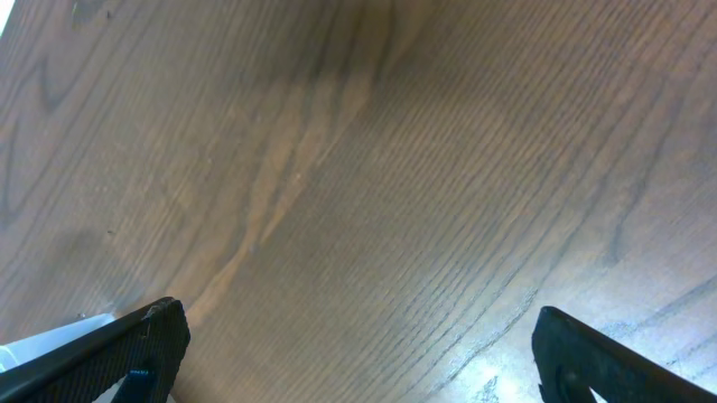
Q1. What's the 3D distance the spot at pixel <115, 21> to the spot at pixel <285, 204>? (Unit: centimetres) Round it.
A1. 23 cm.

Q2. the depth at the spot at pixel <285, 204>? (Unit: centimetres) Round it.
A2. 27 cm.

Q3. Distance of the spot at pixel <389, 35> relative to the spot at pixel <332, 263>? (Unit: centimetres) Round it.
A3. 16 cm.

Q4. I want to know how far the spot at pixel <389, 35> is from the camera. (Unit: centimetres) Round it.
A4. 24 cm.

Q5. I'm wondering how far the spot at pixel <434, 358> is from the spot at pixel <421, 97>. (Unit: centimetres) Round it.
A5. 18 cm.

Q6. Depth estimate for the spot at pixel <421, 97>, please. (Unit: centimetres) Round it.
A6. 24 cm.

